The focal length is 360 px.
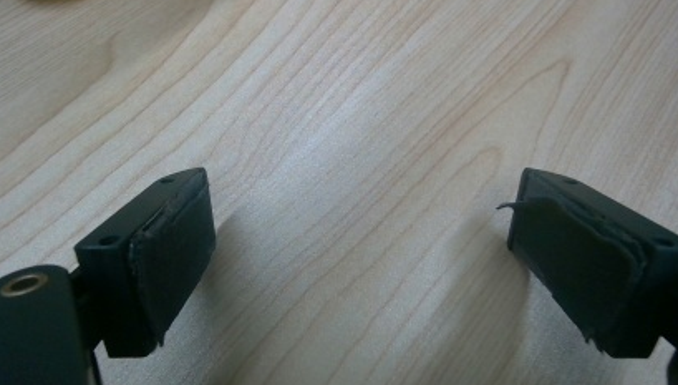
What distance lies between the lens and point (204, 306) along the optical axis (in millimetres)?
91

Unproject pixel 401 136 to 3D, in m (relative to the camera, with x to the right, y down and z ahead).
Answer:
(0.020, -0.017, 0.113)

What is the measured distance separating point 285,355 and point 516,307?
0.06 m

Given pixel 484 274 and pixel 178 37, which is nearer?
pixel 484 274

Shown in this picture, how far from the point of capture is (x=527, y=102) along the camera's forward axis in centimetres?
12.0

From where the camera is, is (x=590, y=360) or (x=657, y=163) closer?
(x=590, y=360)

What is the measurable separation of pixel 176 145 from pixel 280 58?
0.05m

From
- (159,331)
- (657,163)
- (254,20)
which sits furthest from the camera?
(254,20)

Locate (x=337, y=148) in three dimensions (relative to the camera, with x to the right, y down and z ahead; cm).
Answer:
(-0.1, -1.4, 11.1)

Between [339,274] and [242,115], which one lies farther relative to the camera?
[242,115]

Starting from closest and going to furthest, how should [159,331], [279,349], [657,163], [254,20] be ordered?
[159,331], [279,349], [657,163], [254,20]

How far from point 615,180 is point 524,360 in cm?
6.2

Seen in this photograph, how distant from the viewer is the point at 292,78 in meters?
0.12

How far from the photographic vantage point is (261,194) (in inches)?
4.10

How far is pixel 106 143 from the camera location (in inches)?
4.34

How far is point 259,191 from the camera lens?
105 mm

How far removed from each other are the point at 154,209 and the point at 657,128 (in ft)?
0.48

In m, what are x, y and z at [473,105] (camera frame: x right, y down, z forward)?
(0.044, -0.029, 0.119)

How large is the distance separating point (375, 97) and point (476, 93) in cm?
3.4

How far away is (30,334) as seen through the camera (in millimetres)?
49

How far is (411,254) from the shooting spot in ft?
0.32

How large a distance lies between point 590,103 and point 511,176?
42 mm

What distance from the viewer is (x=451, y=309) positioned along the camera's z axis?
0.09 m
